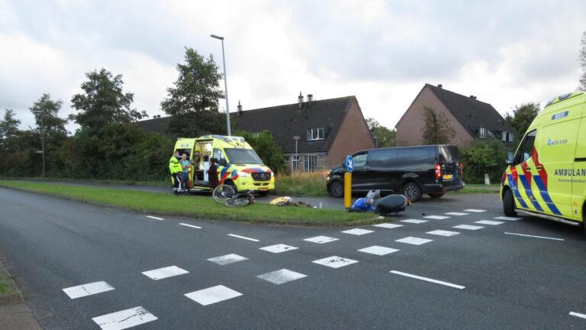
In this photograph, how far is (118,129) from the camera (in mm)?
34125

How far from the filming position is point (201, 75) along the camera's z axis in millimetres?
26328

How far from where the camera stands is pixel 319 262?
5.77 m

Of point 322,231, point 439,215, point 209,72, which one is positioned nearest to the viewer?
point 322,231

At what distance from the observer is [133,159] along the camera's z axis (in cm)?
3166

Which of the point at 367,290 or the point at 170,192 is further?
the point at 170,192

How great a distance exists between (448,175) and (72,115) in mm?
36375

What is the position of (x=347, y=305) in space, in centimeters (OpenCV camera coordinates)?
(56, 144, 406)

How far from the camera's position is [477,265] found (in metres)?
5.47

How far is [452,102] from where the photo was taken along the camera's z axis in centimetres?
4356

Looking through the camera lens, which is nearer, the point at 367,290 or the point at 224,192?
the point at 367,290

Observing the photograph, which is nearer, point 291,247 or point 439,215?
point 291,247

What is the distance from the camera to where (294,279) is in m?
4.98

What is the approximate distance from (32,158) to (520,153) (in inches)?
2416

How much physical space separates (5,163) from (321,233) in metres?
68.1

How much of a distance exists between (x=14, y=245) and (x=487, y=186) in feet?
70.3

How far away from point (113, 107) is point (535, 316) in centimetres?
4072

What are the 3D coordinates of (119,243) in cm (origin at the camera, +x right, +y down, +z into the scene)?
(-323, 145, 736)

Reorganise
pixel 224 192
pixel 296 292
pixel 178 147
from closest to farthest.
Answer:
pixel 296 292, pixel 224 192, pixel 178 147

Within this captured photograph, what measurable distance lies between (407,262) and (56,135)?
6123 centimetres

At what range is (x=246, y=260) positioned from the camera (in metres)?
5.98

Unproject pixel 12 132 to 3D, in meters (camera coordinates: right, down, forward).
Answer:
(-47.74, -5.52, 67.44)

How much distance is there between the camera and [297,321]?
12.1ft
